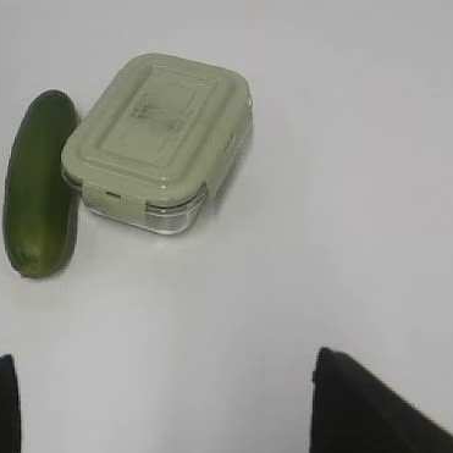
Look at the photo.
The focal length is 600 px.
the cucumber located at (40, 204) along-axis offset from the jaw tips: 29.3 cm
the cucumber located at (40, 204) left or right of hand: left
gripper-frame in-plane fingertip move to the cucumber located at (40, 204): 7.9 cm to the left, 5.4 cm down
